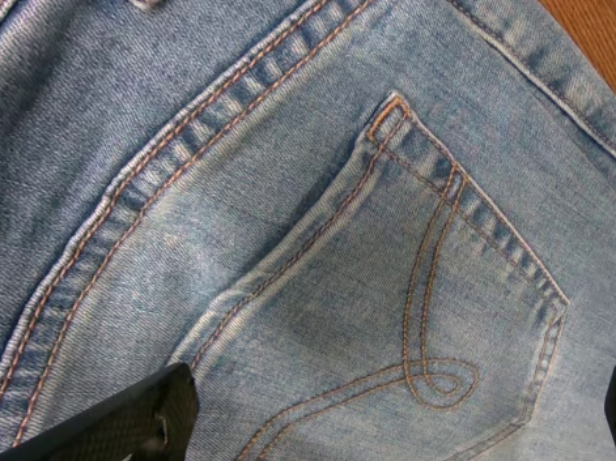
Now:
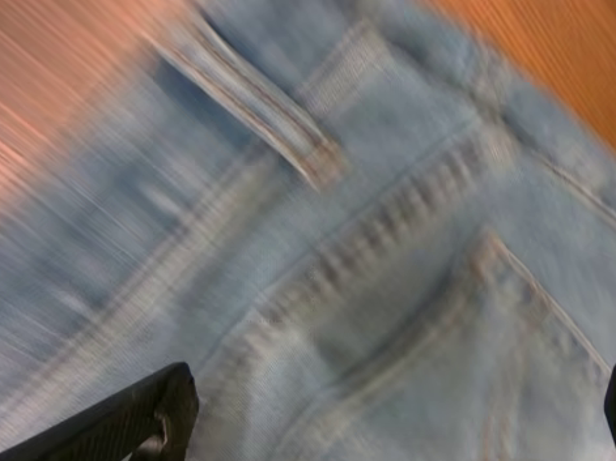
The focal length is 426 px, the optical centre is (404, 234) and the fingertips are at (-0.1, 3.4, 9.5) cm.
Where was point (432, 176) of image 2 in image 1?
[319, 23]
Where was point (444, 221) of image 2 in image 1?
[339, 83]
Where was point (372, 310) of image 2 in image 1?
[258, 195]
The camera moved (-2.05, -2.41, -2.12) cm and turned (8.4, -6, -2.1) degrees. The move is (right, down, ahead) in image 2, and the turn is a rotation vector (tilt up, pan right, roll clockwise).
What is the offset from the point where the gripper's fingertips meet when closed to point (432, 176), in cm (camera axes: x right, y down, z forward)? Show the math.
In image 1: (319, 23)
Lens distortion: small
Without the rotation = (319, 23) rotated by (-8.4, 6, 2.1) degrees = (374, 96)
Parallax in y = 96 - 176 = -80 px
Pixels from centre = 96 - 234 = -138 px
Depth = (focal length · move down - pixels from centre · move ahead) / parallax = (426 · (-2.41) - (-138) · (-2.12)) / (-80) = (-1026.66 - 292.56) / (-80) = -1319.22 / (-80) = 16.5 cm
Right of the camera = (x - centre x) · depth / focal length = (432 - 404) · 16.5 / 426 = 1.1 cm
Down from the camera = (y - centre y) · depth / focal length = (176 - 234) · 16.5 / 426 = -2.2 cm
From the fingertips = (right, down, depth) - fingertips = (1.1, -2.2, 16.5) - (-0.1, 3.4, 9.5) = (1.2, -5.6, 7.0) cm
Between the fingers? no
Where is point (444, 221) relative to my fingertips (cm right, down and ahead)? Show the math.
In image 1: (339, 83)
Lens distortion: small
Without the rotation = (339, 83) rotated by (-8.4, 6, 2.1) degrees = (390, 150)
Parallax in y = 150 - 221 = -71 px
Pixels from centre = 150 - 234 = -84 px
Depth = (focal length · move down - pixels from centre · move ahead) / parallax = (426 · (-2.41) - (-84) · (-2.12)) / (-71) = (-1026.66 - 178.08) / (-71) = -1204.74 / (-71) = 17.0 cm
Right of the camera = (x - centre x) · depth / focal length = (444 - 404) · 17.0 / 426 = 1.6 cm
Down from the camera = (y - centre y) · depth / focal length = (221 - 234) · 17.0 / 426 = -0.5 cm
From the fingertips = (right, down, depth) - fingertips = (1.6, -0.5, 17.0) - (-0.1, 3.4, 9.5) = (1.7, -3.9, 7.5) cm
Between the fingers? no
